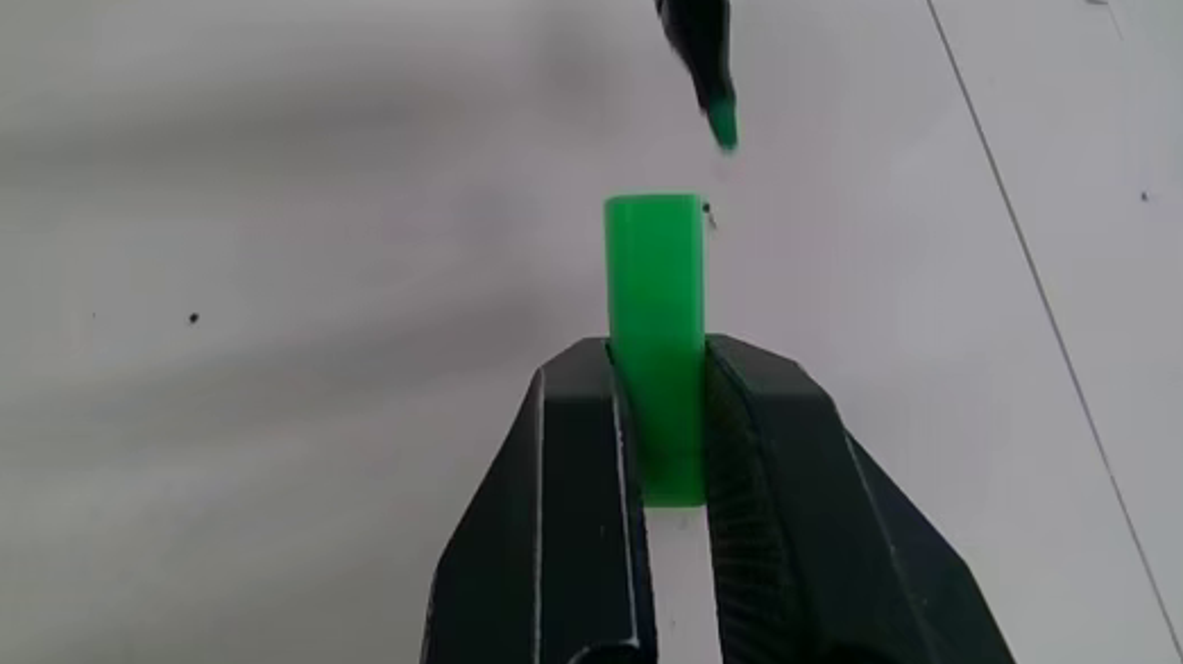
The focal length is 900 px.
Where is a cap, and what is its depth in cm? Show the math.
Position in the image: (656, 327)
Endpoints: (656, 196), (656, 506)
Size in pixels = 506 − 196 = 310 px
True size ≈ 3.3 cm
Distance from the camera = focal length × true size ÷ size in pixels = 900 × 3.3 ÷ 310 = 9.6 cm
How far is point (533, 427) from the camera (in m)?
0.075
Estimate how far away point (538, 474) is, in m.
0.070
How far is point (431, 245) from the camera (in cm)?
17.3
